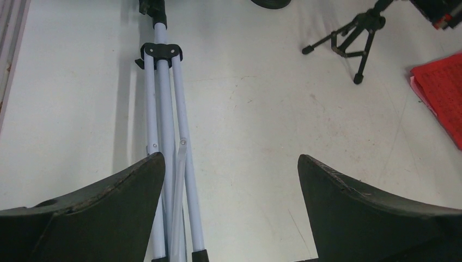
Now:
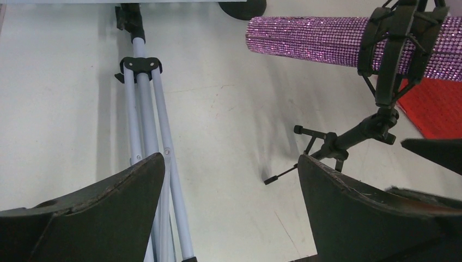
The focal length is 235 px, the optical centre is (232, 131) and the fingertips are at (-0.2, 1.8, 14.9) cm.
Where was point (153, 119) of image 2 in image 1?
[171, 108]
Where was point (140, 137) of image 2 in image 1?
[158, 125]
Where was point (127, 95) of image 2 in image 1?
[146, 82]
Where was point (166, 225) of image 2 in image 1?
[179, 217]
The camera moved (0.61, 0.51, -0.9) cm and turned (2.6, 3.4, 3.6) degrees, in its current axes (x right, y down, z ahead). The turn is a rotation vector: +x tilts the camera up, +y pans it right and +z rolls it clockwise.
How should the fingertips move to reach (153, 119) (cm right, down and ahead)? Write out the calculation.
In image 1: (171, 108)
Lens distortion: small
Without the rotation = (171, 108) rotated by (-2.6, -3.4, -3.6) degrees = (155, 123)
Parallax in y = 123 − 119 = 4 px, too small to triangulate
Depth ≈ 34.2 cm
Right of the camera = (x − centre x) × depth ÷ focal length = (153 − 232) × 34.2 ÷ 235 = -11.5 cm
Down from the camera = (y − centre y) × depth ÷ focal length = (119 − 131) × 34.2 ÷ 235 = -1.7 cm
From the fingertips = (right, down, depth) − fingertips = (-11.5, -1.7, 34.2) − (-0.2, 1.8, 14.9) = (-11.3, -3.5, 19.3) cm
Between the fingers? no
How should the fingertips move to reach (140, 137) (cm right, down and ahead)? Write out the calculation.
In image 1: (158, 125)
Lens distortion: small
Without the rotation = (158, 125) rotated by (-2.6, -3.4, -3.6) degrees = (142, 141)
Parallax in y = 141 − 137 = 4 px, too small to triangulate
Depth ≈ 33.0 cm
Right of the camera = (x − centre x) × depth ÷ focal length = (140 − 232) × 33.0 ÷ 235 = -12.9 cm
Down from the camera = (y − centre y) × depth ÷ focal length = (137 − 131) × 33.0 ÷ 235 = 0.8 cm
From the fingertips = (right, down, depth) − fingertips = (-12.9, 0.8, 33.0) − (-0.2, 1.8, 14.9) = (-12.7, -1.0, 18.1) cm
Between the fingers? no
